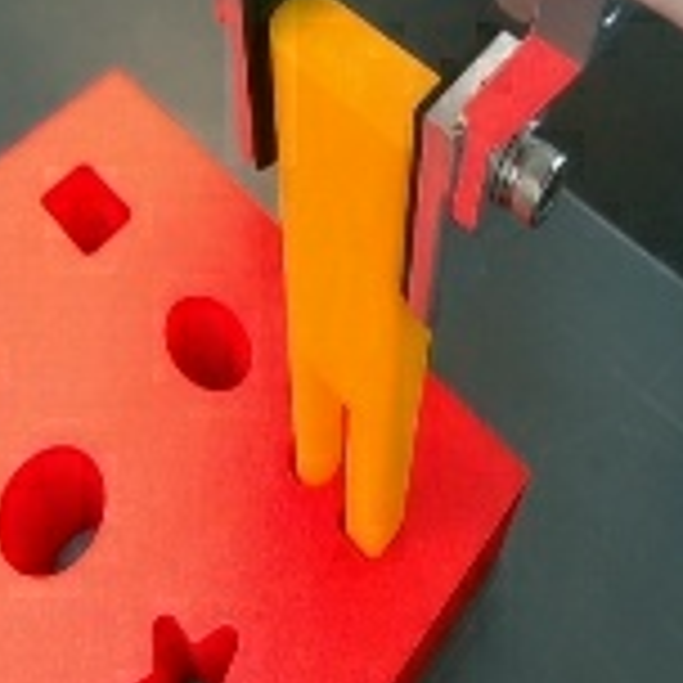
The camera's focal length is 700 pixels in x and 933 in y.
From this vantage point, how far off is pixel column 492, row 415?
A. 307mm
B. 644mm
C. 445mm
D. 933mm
A. 307mm
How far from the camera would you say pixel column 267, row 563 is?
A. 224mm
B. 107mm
A. 224mm
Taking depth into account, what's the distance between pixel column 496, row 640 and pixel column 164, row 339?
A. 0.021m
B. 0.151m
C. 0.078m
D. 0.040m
B. 0.151m
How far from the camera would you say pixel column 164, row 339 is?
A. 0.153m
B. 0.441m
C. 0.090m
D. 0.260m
D. 0.260m
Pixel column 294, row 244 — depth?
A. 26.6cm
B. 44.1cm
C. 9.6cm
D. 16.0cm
D. 16.0cm
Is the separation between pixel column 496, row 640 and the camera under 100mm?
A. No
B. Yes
A. No
